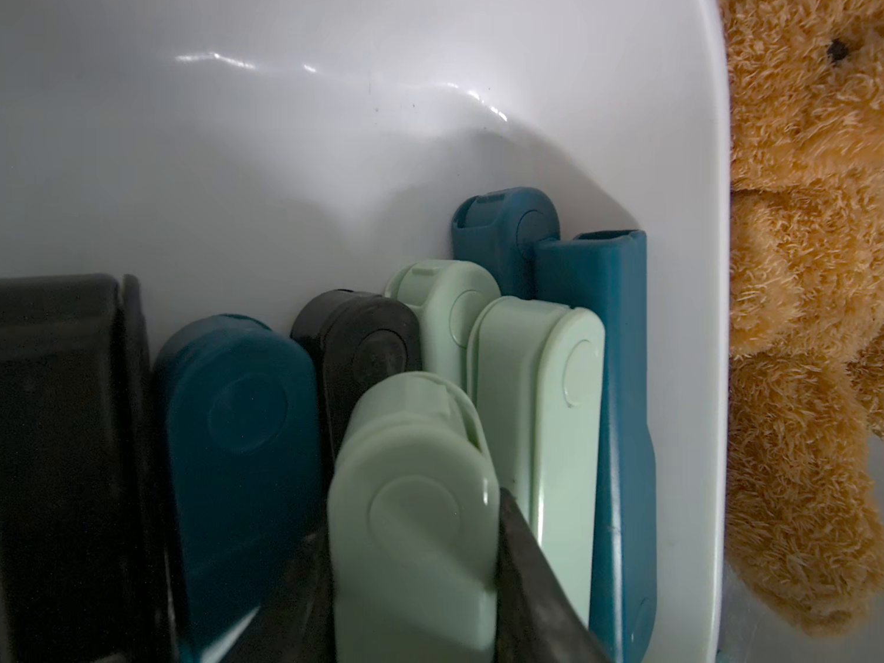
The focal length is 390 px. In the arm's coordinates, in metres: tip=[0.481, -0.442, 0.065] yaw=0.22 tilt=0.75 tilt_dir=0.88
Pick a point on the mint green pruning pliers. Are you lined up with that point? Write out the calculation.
Mint green pruning pliers: pixel (413, 508)
Going straight down, the gripper lands at: (418, 518)
Error right in the image: about -0.016 m
Error up in the image: about 0.017 m
Image right, in the arm's axes = (cos(yaw), sin(yaw)) = (cos(0.22), sin(0.22)) = (0.976, 0.218)
Image up, in the arm's axes = (-sin(yaw), cos(yaw)) = (-0.218, 0.976)
Move = error right * image right + error up * image up = -0.016 * (0.976, 0.218) + 0.017 * (-0.218, 0.976) = (-0.019, 0.013) m
New position = tip + move = (0.481, -0.442) + (-0.019, 0.013) = (0.462, -0.429) m
Length of the move = sqrt((-0.019)^2 + 0.013^2) = 0.023 m
Lined up (within 0.02 m)? 0.023 >= 0.02, so no
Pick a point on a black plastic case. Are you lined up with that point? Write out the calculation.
Black plastic case: pixel (356, 344)
Going straight down, the gripper lands at: (418, 518)
Error right in the image: about -0.012 m
Error up in the image: about 0.041 m
Image right, in the arm's axes = (cos(yaw), sin(yaw)) = (cos(0.22), sin(0.22)) = (0.976, 0.218)
Image up, in the arm's axes = (-sin(yaw), cos(yaw)) = (-0.218, 0.976)
Move = error right * image right + error up * image up = -0.012 * (0.976, 0.218) + 0.041 * (-0.218, 0.976) = (-0.021, 0.037) m
New position = tip + move = (0.481, -0.442) + (-0.021, 0.037) = (0.460, -0.405) m
Length of the move = sqrt((-0.021)^2 + 0.037^2) = 0.043 m
Lined up (within 0.02 m)? 0.043 >= 0.02, so no
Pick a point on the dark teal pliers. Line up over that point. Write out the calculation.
Dark teal pliers: pixel (240, 409)
Going straight down, the gripper lands at: (418, 518)
Error right in the image: about -0.038 m
Error up in the image: about 0.031 m
Image right, in the arm's axes = (cos(yaw), sin(yaw)) = (cos(0.22), sin(0.22)) = (0.976, 0.218)
Image up, in the arm's axes = (-sin(yaw), cos(yaw)) = (-0.218, 0.976)
Move = error right * image right + error up * image up = -0.038 * (0.976, 0.218) + 0.031 * (-0.218, 0.976) = (-0.044, 0.022) m
New position = tip + move = (0.481, -0.442) + (-0.044, 0.022) = (0.437, -0.420) m
Length of the move = sqrt((-0.044)^2 + 0.022^2) = 0.049 m
Lined up to begin with (within 0.02 m)? 0.049 >= 0.02, so no
